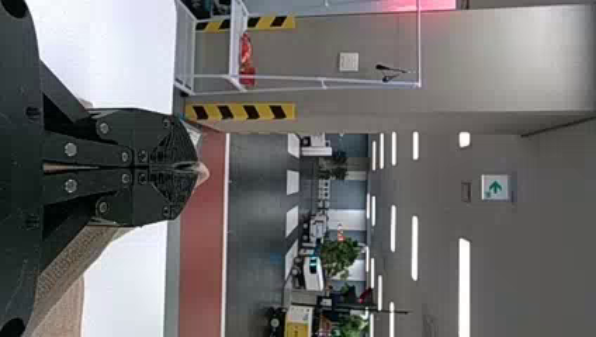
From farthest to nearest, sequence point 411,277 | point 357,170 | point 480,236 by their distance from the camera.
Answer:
point 357,170 > point 411,277 > point 480,236

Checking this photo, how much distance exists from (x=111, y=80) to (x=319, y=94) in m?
1.715

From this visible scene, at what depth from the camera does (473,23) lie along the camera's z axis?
193.9 centimetres

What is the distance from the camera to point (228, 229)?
329.6 centimetres

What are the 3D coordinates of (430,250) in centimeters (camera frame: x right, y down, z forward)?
(226.3, 142.7, 517.1)

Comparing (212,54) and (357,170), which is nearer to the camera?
(212,54)

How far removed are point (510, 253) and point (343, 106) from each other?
2190mm

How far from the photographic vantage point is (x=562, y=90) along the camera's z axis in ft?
6.029

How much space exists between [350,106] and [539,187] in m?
1.714

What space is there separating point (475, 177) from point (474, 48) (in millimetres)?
2067

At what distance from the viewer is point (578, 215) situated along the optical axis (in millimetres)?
2011

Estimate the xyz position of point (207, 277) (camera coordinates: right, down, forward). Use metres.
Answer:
(-0.842, 1.023, 2.812)

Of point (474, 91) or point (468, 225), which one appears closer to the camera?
point (474, 91)

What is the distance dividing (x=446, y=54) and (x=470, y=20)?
10.66 inches

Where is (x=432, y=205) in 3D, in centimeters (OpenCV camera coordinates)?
(228.0, 65.6, 516.2)

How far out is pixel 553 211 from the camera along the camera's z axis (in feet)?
7.369

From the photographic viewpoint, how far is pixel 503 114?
194.9cm

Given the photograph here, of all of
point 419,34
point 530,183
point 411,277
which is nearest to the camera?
point 419,34

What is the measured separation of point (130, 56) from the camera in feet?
1.430

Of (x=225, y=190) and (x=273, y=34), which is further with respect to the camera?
(x=225, y=190)

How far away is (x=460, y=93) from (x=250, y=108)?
4.504 feet

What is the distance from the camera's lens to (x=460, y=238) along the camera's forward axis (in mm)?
3931

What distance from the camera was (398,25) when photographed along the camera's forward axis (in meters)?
2.007
